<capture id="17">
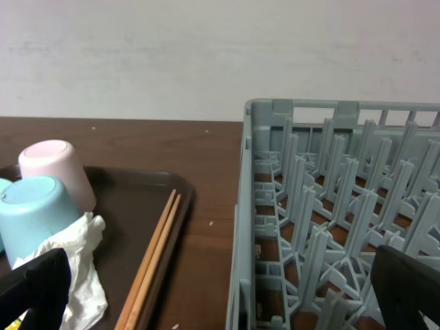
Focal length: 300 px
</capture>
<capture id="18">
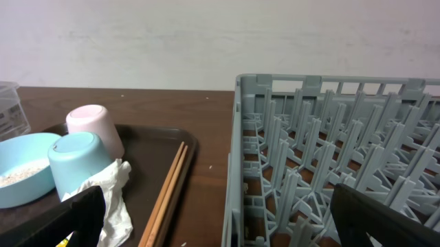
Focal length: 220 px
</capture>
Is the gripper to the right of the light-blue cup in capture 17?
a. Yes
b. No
a
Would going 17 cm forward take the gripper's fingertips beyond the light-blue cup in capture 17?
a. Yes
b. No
a
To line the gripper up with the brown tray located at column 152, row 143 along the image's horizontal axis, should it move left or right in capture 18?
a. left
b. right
a
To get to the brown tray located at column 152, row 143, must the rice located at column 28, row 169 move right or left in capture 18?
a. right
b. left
a
